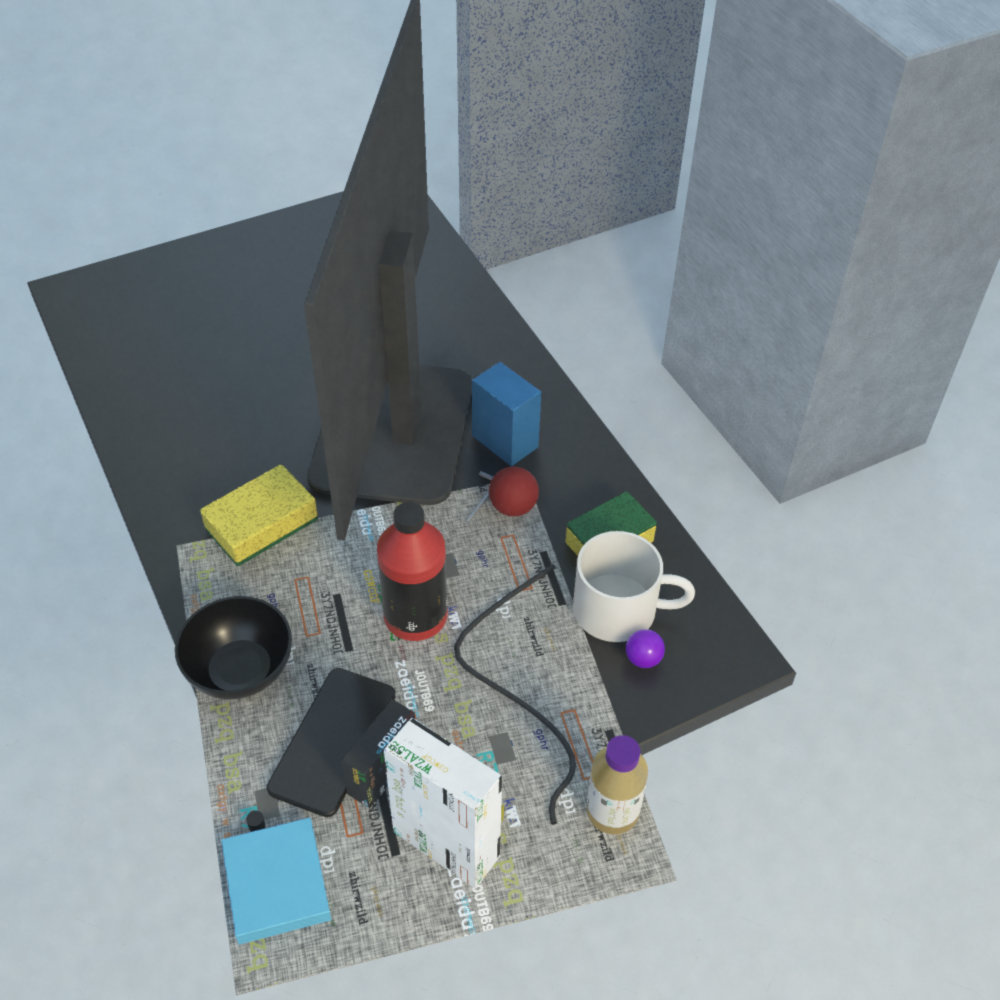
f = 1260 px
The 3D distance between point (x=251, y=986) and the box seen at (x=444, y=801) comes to 0.8 ft.
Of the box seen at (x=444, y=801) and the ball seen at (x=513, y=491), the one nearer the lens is the box.
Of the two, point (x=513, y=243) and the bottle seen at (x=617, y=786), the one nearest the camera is the bottle seen at (x=617, y=786).
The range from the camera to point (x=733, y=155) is 7.6 ft.
